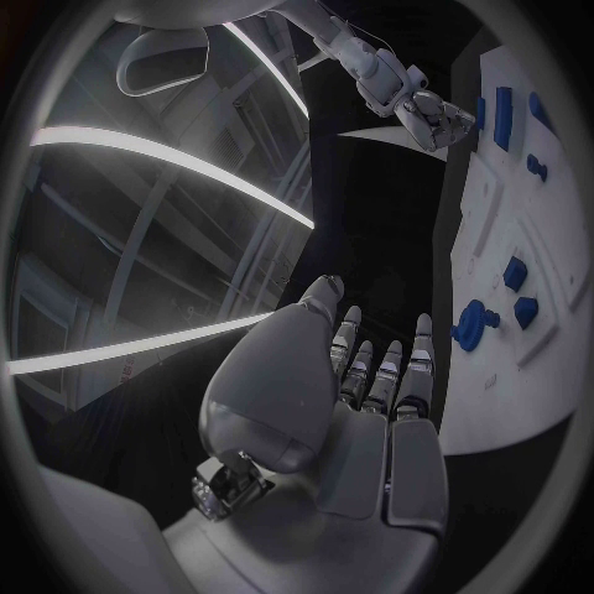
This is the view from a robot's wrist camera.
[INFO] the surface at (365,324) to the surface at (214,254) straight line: 2.10 m.
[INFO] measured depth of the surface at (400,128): 0.77 m.
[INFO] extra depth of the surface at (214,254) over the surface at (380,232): 0.83 m.
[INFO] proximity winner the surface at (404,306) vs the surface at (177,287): The surface at (404,306).
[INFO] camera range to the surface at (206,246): 2.08 m.
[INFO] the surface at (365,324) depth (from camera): 1.17 m.
